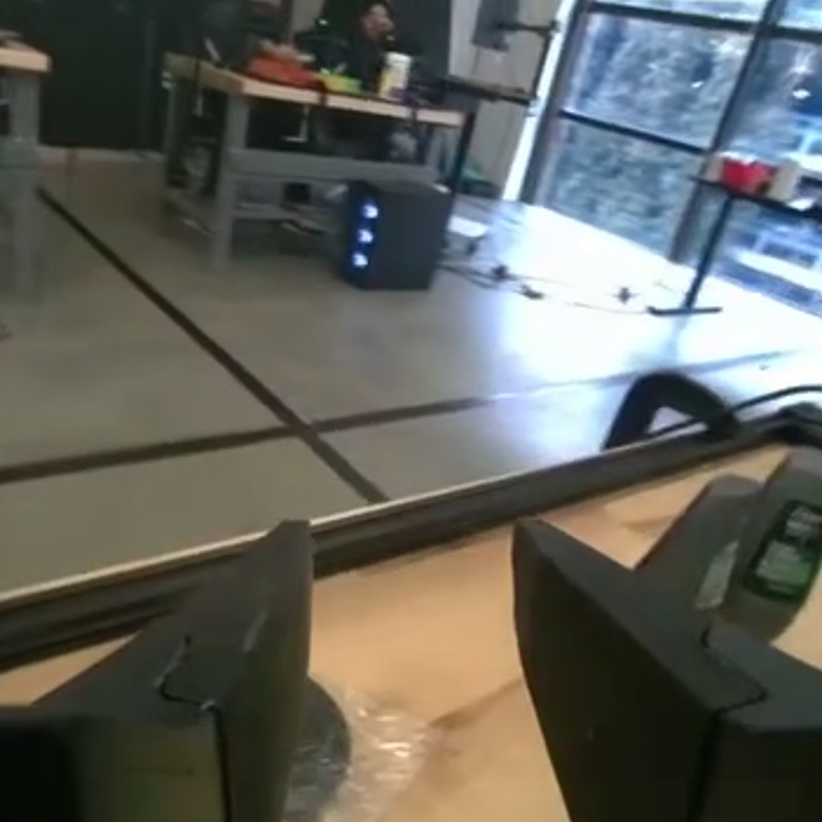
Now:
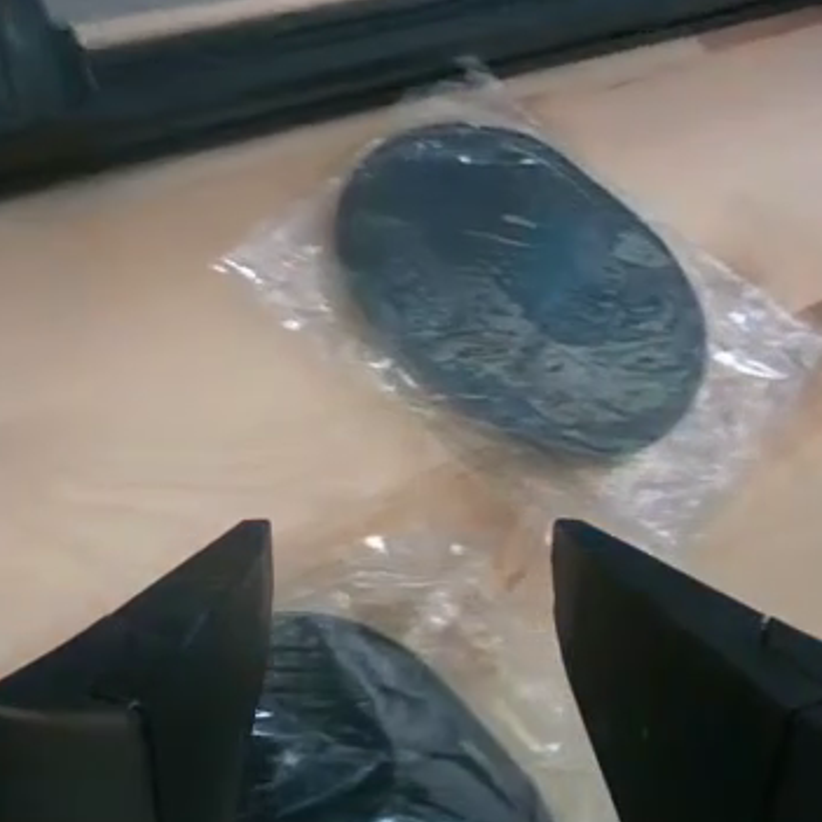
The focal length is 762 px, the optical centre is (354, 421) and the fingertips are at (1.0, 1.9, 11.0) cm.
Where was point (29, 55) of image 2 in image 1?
out of view
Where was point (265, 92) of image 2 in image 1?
[63, 626]
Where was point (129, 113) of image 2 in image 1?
out of view
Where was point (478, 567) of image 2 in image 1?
out of view
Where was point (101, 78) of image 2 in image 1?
out of view
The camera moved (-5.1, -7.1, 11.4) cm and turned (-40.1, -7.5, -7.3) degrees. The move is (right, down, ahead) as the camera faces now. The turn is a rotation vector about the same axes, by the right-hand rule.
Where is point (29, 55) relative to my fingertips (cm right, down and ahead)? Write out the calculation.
Same point in image 1: out of view, so can't triangulate
Estimated depth ≈ 15.2 cm
Right of the camera ≈ -6.6 cm
Down from the camera ≈ -7.4 cm
From the fingertips = (right, down, depth) - fingertips = (-6.6, -7.4, 15.2) - (1.0, 1.9, 11.0) = (-7.6, -9.3, 4.2) cm
If I closed now, would that point be between the fingertips? no
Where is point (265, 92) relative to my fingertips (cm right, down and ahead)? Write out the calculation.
Same point in image 1: (63, 626)
Lens distortion: small
Without the rotation = (63, 626) rotated by (40.1, 7.5, 7.3) degrees = (169, 33)
Parallax in x = 169 - 265 = -96 px
Pixels from centre = 169 - 354 = -185 px
Depth = (focal length × move right - pixels from centre × move ahead) / parallax = (762 × (-5.1) - (-185) × 11.4) / (-96) = (-3886.2 - (-2109)) / (-96) = -1777.2 / (-96) = 18.5 cm
Right of the camera = (x - centre x) × depth / focal length = (265 - 354) × 18.5 / 762 = -2.2 cm
Down from the camera = (y - centre y) × depth / focal length = (92 - 421) × 18.5 / 762 = -8.0 cm
From the fingertips = (right, down, depth) - fingertips = (-2.2, -8.0, 18.5) - (1.0, 1.9, 11.0) = (-3.2, -9.9, 7.5) cm
If I closed now, would that point be between the fingertips? no
